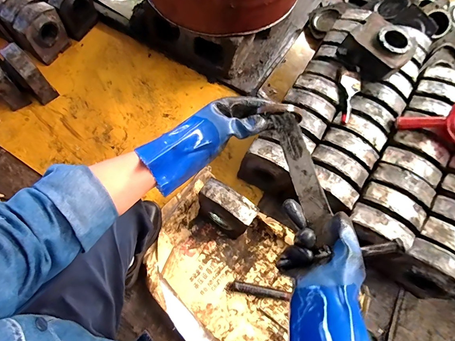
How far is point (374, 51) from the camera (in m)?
0.776
